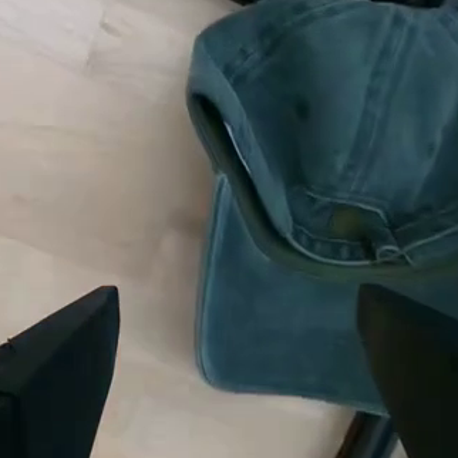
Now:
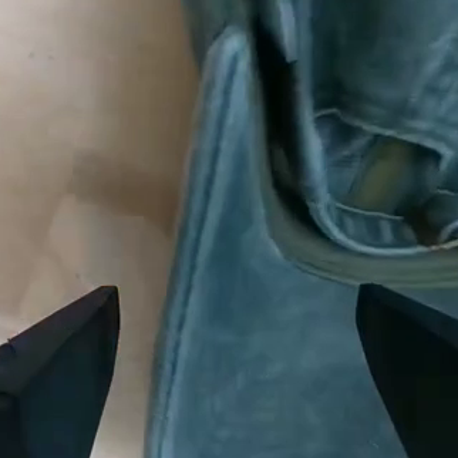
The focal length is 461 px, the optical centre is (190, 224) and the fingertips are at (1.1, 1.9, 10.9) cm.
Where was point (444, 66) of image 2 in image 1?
[347, 167]
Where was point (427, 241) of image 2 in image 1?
[370, 257]
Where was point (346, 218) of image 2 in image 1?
[317, 244]
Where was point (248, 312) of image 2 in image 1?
[251, 288]
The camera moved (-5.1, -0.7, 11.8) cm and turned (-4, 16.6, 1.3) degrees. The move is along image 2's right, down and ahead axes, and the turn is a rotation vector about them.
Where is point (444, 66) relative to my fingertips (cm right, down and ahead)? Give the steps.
In image 1: (347, 167)
Lens distortion: small
With the camera's turn undone = (347, 167) rotated by (4, -16.6, -1.3) degrees = (207, 136)
Shift in x = 207 − 444 = -237 px
Pixels from centre = 207 − 190 = 17 px
Depth = (focal length × move right − pixels from centre × move ahead) / shift = (461 × (-5.1) − 17 × 11.8) / (-237) = (-2351.1 − 200.6) / (-237) = -2551.7 / (-237) = 10.8 cm
Right of the camera = (x − centre x) × depth / focal length = (444 − 190) × 10.8 / 461 = 6.0 cm
Down from the camera = (y − centre y) × depth / focal length = (66 − 224) × 10.8 / 461 = -3.7 cm
From the fingertips = (right, down, depth) − fingertips = (6.0, -3.7, 10.8) − (1.1, 1.9, 10.9) = (4.9, -5.6, -0.1) cm
Would closing now pinch that exact spot? no
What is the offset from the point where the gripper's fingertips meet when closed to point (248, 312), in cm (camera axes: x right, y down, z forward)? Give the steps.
In image 1: (251, 288)
Lens distortion: small
With the camera's turn undone = (251, 288) rotated by (4, -16.6, -1.3) degrees = (118, 256)
Shift in x = 118 − 248 = -130 px
Pixels from centre = 118 − 190 = -72 px
Depth = (focal length × move right − pixels from centre × move ahead) / shift = (461 × (-5.1) − (-72) × 11.8) / (-130) = (-2351.1 − (-849.6)) / (-130) = -1501.5 / (-130) = 11.6 cm
Right of the camera = (x − centre x) × depth / focal length = (248 − 190) × 11.6 / 461 = 1.5 cm
Down from the camera = (y − centre y) × depth / focal length = (312 − 224) × 11.6 / 461 = 2.2 cm
From the fingertips = (right, down, depth) − fingertips = (1.5, 2.2, 11.6) − (1.1, 1.9, 10.9) = (0.4, 0.3, 0.7) cm
Would closing now pinch that exact spot? yes
